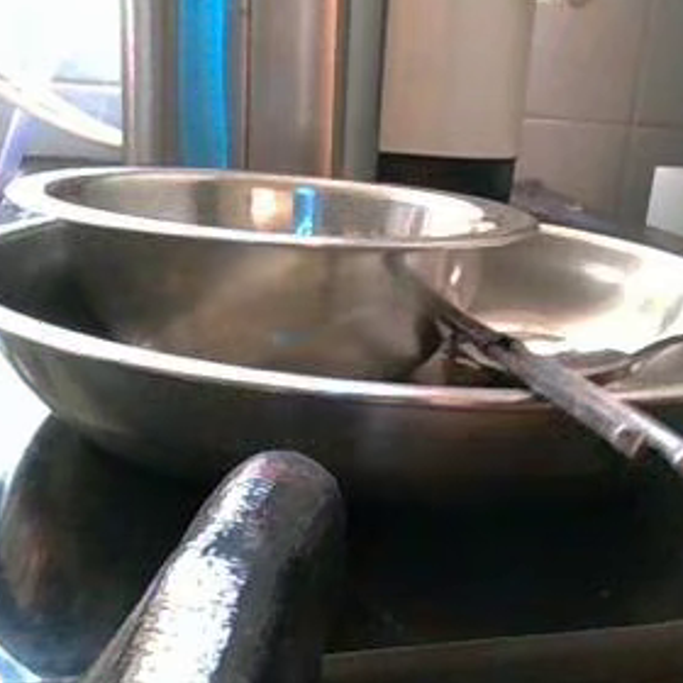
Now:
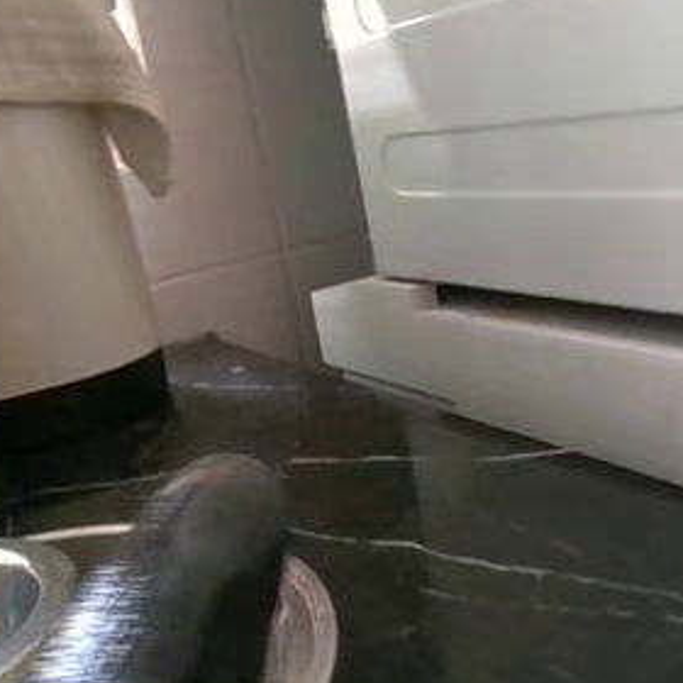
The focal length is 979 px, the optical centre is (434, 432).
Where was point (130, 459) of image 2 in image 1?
hidden
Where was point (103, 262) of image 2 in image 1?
[503, 55]
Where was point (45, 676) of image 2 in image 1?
on the gripper
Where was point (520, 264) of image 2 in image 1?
out of view
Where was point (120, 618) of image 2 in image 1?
on the gripper
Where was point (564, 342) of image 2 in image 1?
out of view
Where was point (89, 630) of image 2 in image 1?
on the gripper
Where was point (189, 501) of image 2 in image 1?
on the gripper
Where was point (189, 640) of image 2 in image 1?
on the gripper
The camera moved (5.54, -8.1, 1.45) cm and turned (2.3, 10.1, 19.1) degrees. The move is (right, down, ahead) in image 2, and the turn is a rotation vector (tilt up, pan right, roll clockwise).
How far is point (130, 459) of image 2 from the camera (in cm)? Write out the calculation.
In image 1: hidden, so can't triangulate
Estimated depth ≈ 47.3 cm
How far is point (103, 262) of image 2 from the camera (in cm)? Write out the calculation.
In image 1: (503, 55)
Lens distortion: small
Without the rotation = (503, 55) rotated by (-2.3, -10.1, -19.1) degrees = (212, 121)
Parallax in y = 121 - 262 = -141 px
Pixels from centre = 121 - 432 = -311 px
Depth = (focal length × move down - pixels from centre × move ahead) / parallax = (979 × (-8.1) - (-311) × 1.45) / (-141) = (-7929.9 - (-450.95)) / (-141) = -7478.95 / (-141) = 53.0 cm
